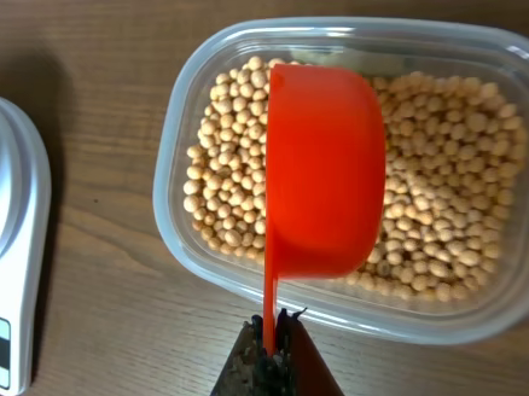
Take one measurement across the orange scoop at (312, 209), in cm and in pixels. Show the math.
True size: about 3.0 cm
Edges: (266, 209), (381, 211)
Apparent size = sqrt((381 - 266)^2 + (211 - 209)^2) = 115 px
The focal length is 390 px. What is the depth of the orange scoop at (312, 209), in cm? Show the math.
Distance = focal length * true size / apparent size = 390 * 3.0 / 115 = 10.2 cm
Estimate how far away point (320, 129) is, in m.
0.096
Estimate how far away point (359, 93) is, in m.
0.104
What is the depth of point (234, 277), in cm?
16.9
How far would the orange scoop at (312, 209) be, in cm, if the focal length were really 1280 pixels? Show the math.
Distance = focal length * true size / apparent size = 1280 * 3.0 / 115 = 33.4 cm
